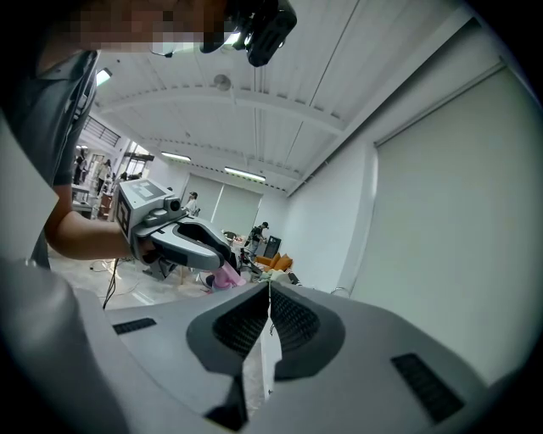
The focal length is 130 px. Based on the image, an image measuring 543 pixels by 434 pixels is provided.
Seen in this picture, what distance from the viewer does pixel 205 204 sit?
4.230 metres

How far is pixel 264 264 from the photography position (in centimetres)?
281.8

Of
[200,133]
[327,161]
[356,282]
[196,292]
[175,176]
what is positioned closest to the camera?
[356,282]

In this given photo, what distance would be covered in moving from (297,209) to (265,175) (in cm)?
147.6

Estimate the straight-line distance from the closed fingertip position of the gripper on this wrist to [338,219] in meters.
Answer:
1.459

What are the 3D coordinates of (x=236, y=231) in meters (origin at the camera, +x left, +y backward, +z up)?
(1.222, -4.255, -0.580)

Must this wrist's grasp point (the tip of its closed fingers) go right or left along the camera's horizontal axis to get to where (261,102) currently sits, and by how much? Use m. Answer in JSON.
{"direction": "left", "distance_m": 0.118}

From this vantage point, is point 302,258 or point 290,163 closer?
point 302,258

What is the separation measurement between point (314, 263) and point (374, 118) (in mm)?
1909

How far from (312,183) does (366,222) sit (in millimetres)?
1811

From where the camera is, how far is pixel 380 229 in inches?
36.56

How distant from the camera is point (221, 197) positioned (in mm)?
4288

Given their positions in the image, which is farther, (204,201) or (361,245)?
(204,201)

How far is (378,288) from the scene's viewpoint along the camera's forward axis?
2.429 feet

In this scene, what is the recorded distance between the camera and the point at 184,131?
240.8 cm

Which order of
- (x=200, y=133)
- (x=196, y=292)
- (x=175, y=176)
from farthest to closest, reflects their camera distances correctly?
1. (x=175, y=176)
2. (x=200, y=133)
3. (x=196, y=292)

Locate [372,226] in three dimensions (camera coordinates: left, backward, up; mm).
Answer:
(-954, -1039, -114)

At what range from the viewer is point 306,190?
9.851 ft

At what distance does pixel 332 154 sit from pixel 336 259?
70.73 inches

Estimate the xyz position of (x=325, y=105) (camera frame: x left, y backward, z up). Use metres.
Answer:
(-0.655, -1.221, 1.349)

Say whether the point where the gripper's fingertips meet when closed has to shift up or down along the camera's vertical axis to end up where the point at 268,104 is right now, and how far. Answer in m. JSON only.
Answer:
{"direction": "up", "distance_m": 1.380}

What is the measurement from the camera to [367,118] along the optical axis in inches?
43.70

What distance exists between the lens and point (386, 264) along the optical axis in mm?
760

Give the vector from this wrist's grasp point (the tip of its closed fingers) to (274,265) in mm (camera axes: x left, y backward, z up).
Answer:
(-55, -2396, -986)

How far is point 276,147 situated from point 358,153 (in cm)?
163.5

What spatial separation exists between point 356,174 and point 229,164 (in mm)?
3446

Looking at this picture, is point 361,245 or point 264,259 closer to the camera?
point 361,245
